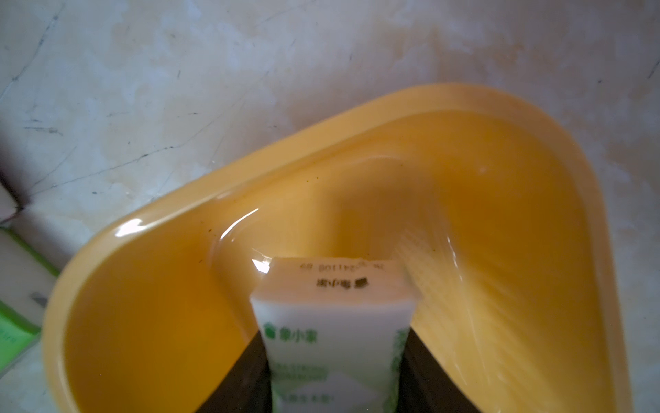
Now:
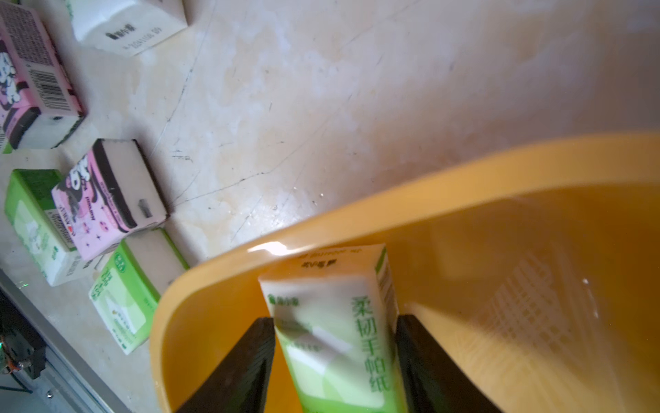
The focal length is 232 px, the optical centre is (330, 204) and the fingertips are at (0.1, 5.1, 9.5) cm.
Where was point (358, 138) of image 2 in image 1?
[277, 112]
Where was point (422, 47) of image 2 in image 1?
[328, 37]
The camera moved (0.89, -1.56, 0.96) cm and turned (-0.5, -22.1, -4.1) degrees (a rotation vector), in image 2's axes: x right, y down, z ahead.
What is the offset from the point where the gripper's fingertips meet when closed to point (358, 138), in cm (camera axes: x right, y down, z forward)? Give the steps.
Same point in image 1: (277, 112)
Lens distortion: small
Without the rotation = (277, 112) rotated by (0.5, 22.1, 4.1) degrees = (374, 110)
Disparity in y = 110 - 138 = -28 px
Pixels from centre = 110 - 204 = -94 px
Depth = (focal length × move down - pixels from centre × move ahead) / disparity = (232 × (-1.56) - (-94) × 0.96) / (-28) = (-361.92 - (-90.24)) / (-28) = -271.68 / (-28) = 9.7 cm
Right of the camera ≈ 1.2 cm
Down from the camera ≈ -2.6 cm
From the fingertips = (right, down, depth) - fingertips = (1.2, -2.6, 9.7) - (0.1, 5.1, 9.5) = (1.1, -7.7, 0.2) cm
Between the fingers? no
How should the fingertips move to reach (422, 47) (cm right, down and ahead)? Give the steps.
Same point in image 1: (328, 37)
Lens distortion: small, but non-square pixels can throw off triangulation
Depth ≈ 8.9 cm
Right of the camera ≈ 3.5 cm
Down from the camera ≈ -5.6 cm
From the fingertips = (right, down, depth) - fingertips = (3.5, -5.6, 8.9) - (0.1, 5.1, 9.5) = (3.4, -10.7, -0.6) cm
Between the fingers? no
